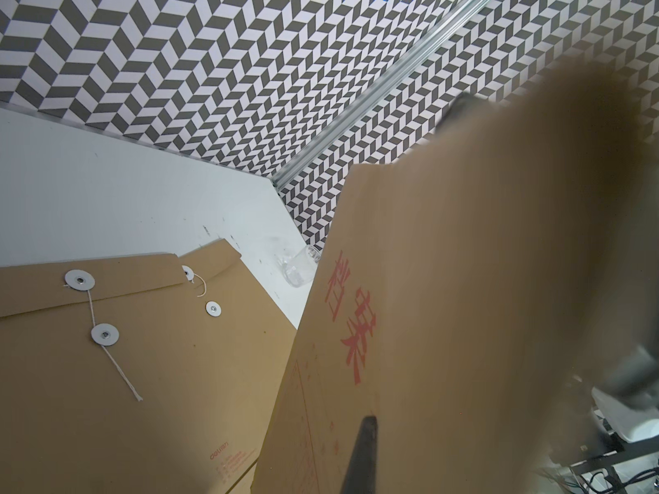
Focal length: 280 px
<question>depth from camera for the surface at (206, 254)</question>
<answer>Roughly 20.1 in.</answer>
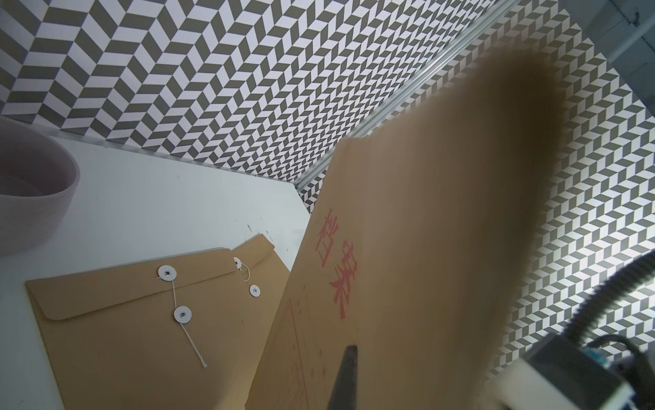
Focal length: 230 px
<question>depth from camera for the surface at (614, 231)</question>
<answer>Roughly 23.1 in.</answer>
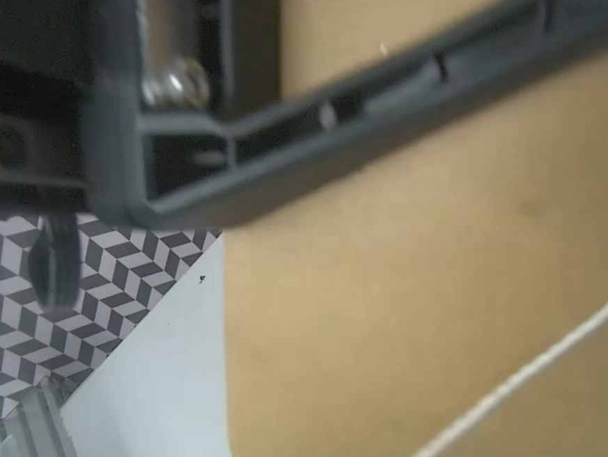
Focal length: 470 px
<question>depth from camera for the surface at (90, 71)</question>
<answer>Roughly 3.1 in.</answer>
